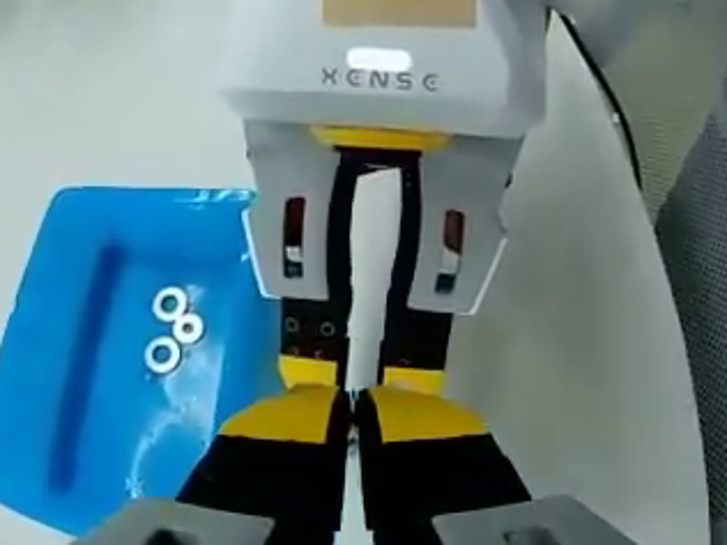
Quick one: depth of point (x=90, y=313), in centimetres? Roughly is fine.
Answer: 24
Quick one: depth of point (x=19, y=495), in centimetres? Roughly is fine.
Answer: 16
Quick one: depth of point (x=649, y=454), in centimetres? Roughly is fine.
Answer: 21
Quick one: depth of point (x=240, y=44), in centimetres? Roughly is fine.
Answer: 8
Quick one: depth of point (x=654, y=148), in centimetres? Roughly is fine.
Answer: 32
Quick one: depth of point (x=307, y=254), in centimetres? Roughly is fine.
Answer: 16
